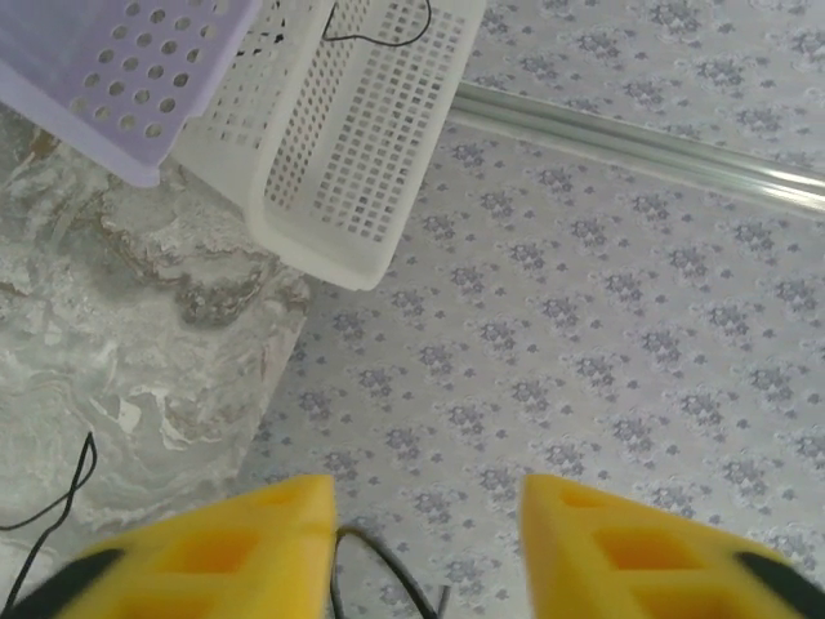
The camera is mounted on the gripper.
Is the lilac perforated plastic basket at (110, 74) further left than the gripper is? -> yes
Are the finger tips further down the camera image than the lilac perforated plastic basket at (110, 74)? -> yes
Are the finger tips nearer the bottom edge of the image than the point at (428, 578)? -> no
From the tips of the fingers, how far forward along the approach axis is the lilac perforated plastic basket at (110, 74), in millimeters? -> 206 millimeters
